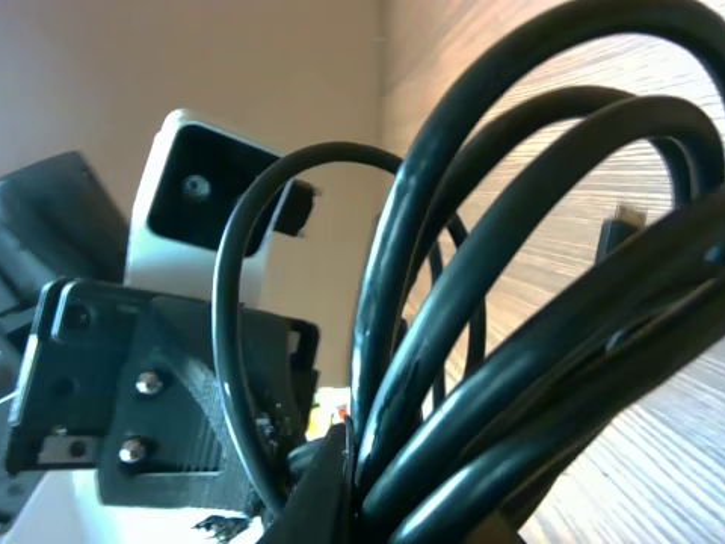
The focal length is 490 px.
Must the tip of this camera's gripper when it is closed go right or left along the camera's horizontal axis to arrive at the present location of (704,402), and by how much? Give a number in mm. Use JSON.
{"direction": "right", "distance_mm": 136}

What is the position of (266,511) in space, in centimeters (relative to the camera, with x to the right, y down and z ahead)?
(-2.2, 5.6, 11.6)

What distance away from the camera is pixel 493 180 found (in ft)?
1.276

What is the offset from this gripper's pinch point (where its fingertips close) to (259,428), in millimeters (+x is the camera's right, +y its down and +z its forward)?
(-30, 0, 17)

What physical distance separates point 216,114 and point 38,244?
0.590 metres

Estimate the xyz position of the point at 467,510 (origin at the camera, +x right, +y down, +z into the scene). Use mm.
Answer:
(13, 30, 60)

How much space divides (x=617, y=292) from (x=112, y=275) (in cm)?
22.6

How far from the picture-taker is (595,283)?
0.059 meters

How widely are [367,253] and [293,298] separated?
0.483 ft

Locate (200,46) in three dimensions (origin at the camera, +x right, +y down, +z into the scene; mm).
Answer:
(-237, -332, 737)

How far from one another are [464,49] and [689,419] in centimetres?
34.9

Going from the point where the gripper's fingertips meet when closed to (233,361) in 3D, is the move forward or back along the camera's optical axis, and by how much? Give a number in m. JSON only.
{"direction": "forward", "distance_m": 0.018}

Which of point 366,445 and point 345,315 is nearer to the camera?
point 366,445

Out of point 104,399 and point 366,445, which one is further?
point 104,399

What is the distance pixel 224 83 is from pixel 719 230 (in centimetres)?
78.8

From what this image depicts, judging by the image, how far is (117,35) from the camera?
2.362 ft

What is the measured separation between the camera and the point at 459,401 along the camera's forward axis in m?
0.063

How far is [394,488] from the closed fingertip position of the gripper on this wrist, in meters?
0.030

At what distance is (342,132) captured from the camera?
0.792 meters

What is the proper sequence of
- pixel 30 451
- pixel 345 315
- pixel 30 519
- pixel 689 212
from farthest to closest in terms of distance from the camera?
1. pixel 345 315
2. pixel 30 519
3. pixel 30 451
4. pixel 689 212

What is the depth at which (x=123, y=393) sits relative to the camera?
0.155 meters

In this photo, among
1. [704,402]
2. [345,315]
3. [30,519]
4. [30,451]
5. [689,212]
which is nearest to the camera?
[689,212]

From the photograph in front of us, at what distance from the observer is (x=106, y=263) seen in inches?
9.13

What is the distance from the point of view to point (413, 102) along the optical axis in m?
0.601

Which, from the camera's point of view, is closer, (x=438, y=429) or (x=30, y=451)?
(x=438, y=429)

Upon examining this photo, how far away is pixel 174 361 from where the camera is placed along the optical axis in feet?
0.485

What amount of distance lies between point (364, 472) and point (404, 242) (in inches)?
1.37
